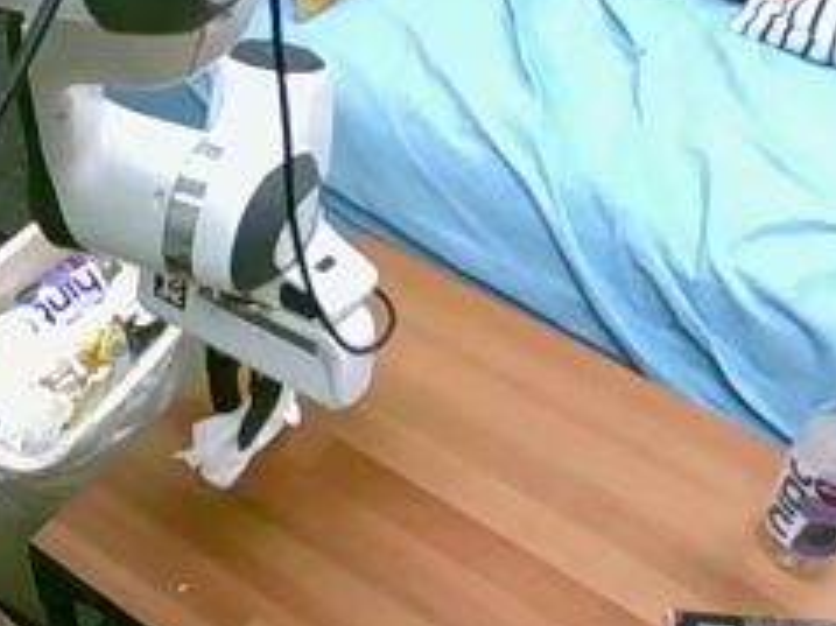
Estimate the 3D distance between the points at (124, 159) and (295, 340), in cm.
21.6
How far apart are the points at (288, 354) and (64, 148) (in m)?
0.267
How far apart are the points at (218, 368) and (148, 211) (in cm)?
25.1
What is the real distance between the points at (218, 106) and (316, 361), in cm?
20.3
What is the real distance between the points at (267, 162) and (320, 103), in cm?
7.7
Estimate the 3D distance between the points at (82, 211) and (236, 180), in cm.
10.1
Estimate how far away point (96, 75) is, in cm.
71.3
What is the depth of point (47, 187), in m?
0.860
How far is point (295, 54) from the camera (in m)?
0.903
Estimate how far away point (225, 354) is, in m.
1.062
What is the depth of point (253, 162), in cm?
84.8
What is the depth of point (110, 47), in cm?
67.2
